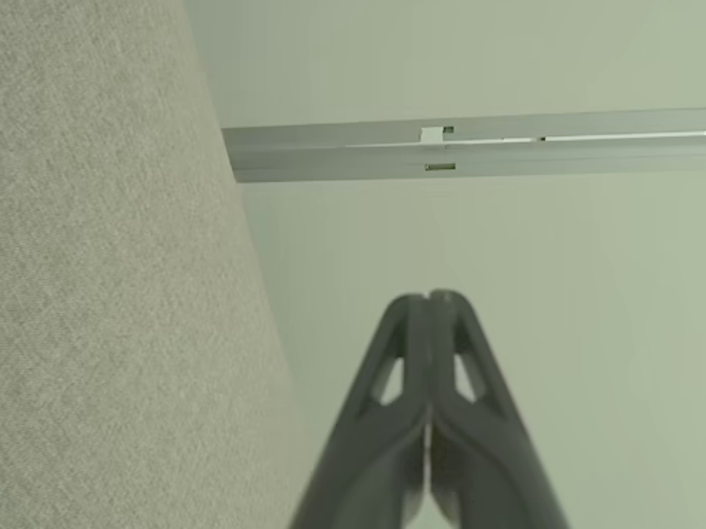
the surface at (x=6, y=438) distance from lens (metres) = 0.217
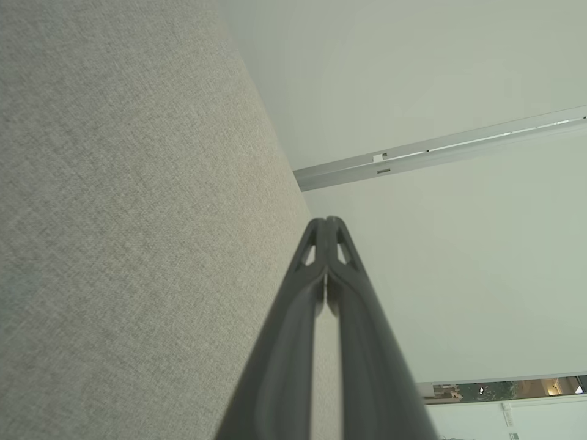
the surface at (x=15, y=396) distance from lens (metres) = 0.117
